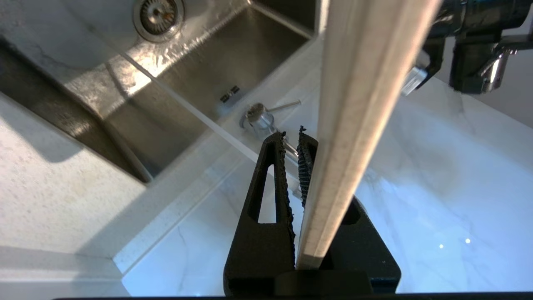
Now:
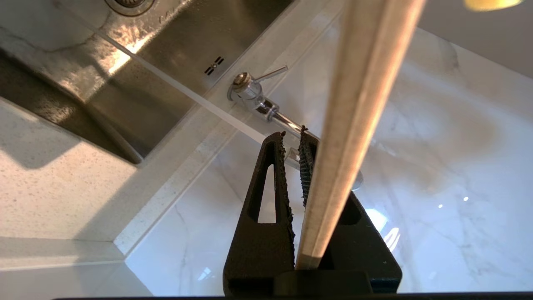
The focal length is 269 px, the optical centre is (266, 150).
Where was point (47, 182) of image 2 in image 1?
[61, 195]
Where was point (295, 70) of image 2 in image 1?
[306, 103]
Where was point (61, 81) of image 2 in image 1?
[83, 97]
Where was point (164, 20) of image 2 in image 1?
[186, 48]
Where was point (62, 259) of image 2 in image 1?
[63, 274]
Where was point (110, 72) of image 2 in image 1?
[130, 92]
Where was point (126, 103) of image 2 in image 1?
[142, 123]
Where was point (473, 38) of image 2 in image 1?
hidden
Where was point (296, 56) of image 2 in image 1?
[308, 90]
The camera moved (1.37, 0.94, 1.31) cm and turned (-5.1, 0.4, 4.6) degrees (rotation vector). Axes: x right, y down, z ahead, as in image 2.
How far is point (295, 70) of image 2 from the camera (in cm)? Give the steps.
Match in image 1: (306, 103)
Lens distortion: small
Without the rotation = (306, 103) rotated by (5.1, -0.4, -4.6) degrees = (300, 75)
Shift in x = 300 - 295 = 5 px, too small to triangulate
Depth by eye ≈ 65.8 cm
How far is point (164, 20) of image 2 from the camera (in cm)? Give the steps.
Match in image 1: (186, 48)
Lens distortion: small
Without the rotation = (186, 48) rotated by (5.1, -0.4, -4.6) degrees = (172, 27)
Shift in x = 172 - 164 = 8 px, too small to triangulate
Depth by eye ≈ 60.2 cm
